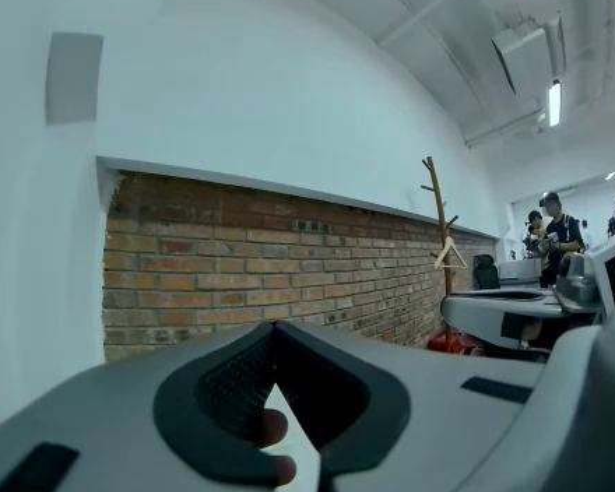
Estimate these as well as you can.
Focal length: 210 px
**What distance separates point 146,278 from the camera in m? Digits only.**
0.520

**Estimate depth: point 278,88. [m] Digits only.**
0.716

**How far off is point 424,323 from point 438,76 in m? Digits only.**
2.676

